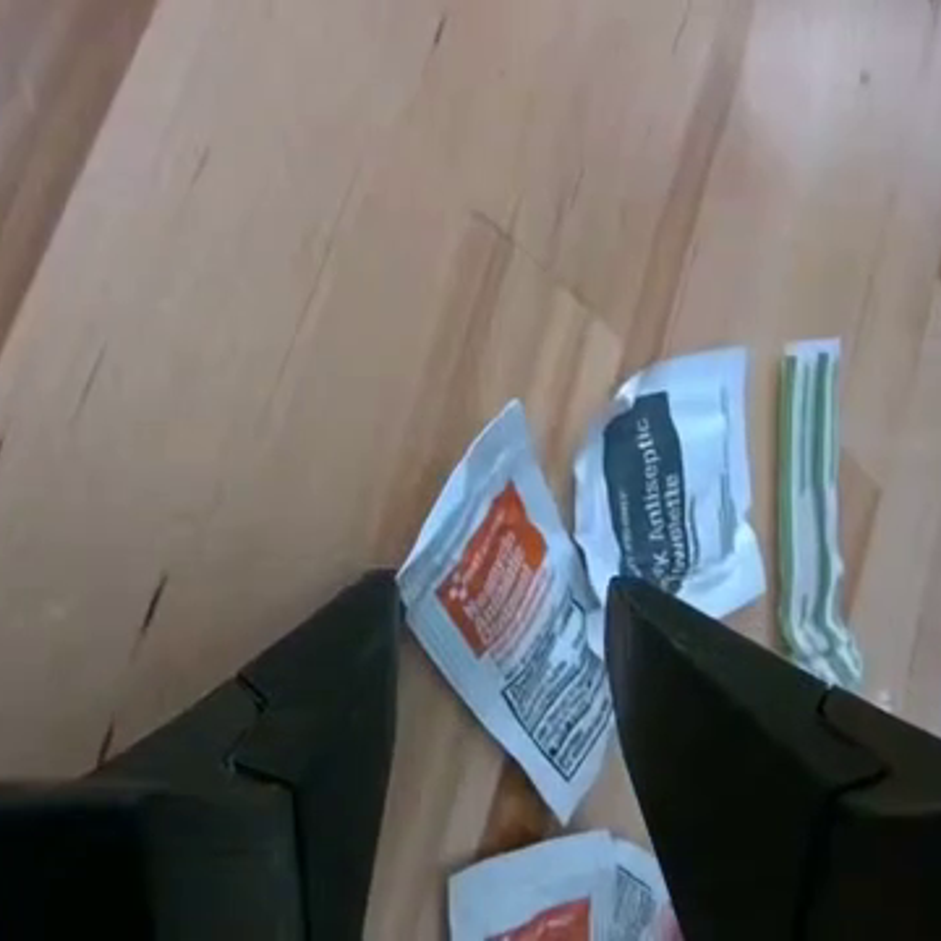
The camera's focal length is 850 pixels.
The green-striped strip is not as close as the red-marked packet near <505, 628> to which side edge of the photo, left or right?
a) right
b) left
b) left
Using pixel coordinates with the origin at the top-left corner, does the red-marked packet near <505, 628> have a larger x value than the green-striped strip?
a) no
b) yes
a) no
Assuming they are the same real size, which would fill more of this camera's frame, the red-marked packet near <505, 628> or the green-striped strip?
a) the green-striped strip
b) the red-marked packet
b) the red-marked packet
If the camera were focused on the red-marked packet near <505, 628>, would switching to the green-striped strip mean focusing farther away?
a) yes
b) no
a) yes
